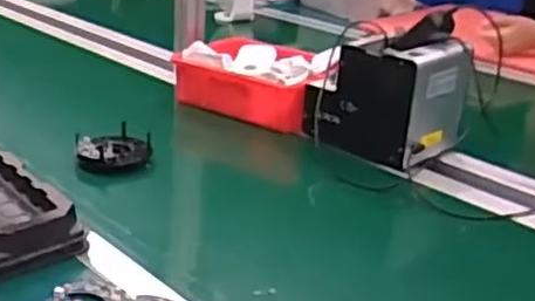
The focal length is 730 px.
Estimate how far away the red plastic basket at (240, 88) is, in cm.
112.9
